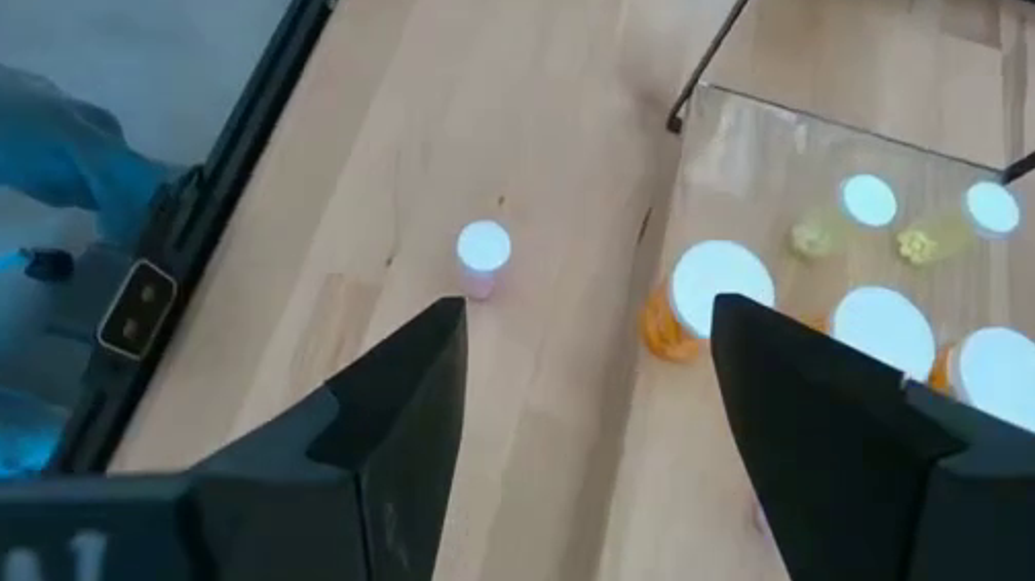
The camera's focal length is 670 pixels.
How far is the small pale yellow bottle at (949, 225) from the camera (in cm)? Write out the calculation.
Real size: about 6.4 cm
Opposite edges: (898, 244), (1016, 201)
Size in pixels = sqrt((1016 - 898)^2 + (244 - 201)^2) = 126 px
Depth = focal length * real size / size in pixels = 670 * 6.4 / 126 = 34.0 cm
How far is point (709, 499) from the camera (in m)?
0.31
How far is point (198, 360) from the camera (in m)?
0.35
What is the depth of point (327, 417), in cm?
6.6
